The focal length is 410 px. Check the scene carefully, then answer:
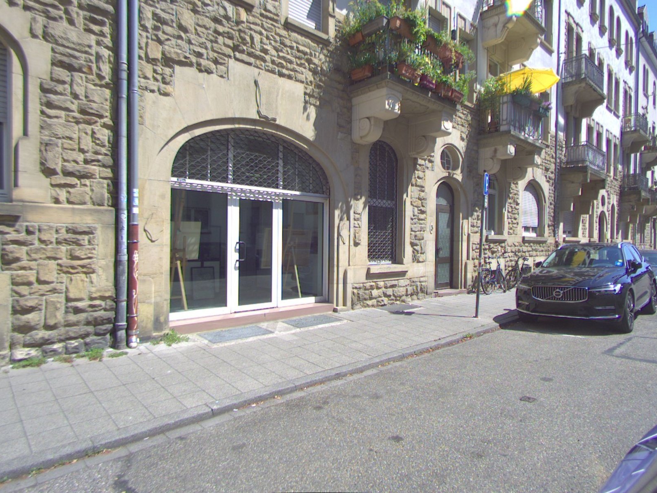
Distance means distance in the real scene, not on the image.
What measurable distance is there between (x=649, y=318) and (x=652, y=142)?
2703 cm

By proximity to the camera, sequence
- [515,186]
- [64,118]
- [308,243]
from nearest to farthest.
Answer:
[64,118] < [308,243] < [515,186]

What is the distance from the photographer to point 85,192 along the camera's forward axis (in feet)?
16.8

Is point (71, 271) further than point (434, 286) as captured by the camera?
No

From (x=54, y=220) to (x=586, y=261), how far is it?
33.7ft

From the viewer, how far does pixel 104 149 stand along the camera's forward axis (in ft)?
17.3

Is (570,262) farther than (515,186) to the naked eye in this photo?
No

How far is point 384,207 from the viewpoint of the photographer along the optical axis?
31.6 feet

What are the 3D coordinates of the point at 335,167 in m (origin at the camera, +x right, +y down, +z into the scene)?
(0.15, -1.55, 8.31)

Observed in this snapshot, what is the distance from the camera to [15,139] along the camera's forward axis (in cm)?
468

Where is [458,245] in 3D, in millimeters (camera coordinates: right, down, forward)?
(3769, -40, 11912)

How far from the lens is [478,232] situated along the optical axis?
12300 millimetres

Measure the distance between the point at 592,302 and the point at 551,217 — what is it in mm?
10460

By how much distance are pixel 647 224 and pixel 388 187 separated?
3015cm

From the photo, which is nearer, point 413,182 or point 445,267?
point 413,182

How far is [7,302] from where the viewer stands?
4.58m

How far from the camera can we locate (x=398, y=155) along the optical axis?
9.90 m

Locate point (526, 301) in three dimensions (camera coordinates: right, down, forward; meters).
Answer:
(3.91, 1.05, 8.13)

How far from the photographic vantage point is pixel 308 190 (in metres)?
8.01

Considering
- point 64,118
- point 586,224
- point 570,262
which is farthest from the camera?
point 586,224

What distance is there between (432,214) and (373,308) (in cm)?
344

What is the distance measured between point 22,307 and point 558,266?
986 cm

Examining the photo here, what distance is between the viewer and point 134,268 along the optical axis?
18.0 feet
